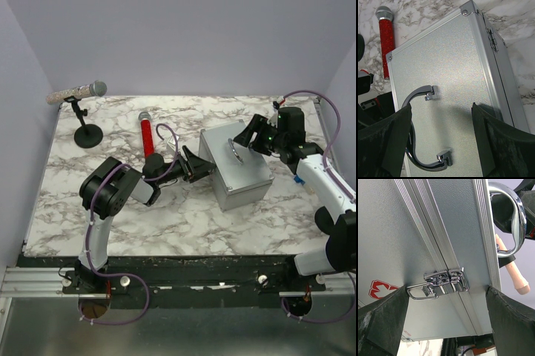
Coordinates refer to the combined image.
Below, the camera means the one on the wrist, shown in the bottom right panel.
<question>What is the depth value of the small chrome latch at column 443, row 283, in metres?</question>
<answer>Somewhere near 0.135 m.</answer>
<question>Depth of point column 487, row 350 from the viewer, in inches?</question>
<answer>Its depth is about 26.7 in.</answer>
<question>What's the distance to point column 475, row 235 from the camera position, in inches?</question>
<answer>4.4 in, roughly.</answer>
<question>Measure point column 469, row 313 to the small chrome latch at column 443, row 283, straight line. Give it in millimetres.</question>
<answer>Roughly 66 mm in a straight line.</answer>
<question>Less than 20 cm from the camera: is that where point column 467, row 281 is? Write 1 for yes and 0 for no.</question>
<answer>1</answer>
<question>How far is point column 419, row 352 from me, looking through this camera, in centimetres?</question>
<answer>It's 28.8 cm away.</answer>
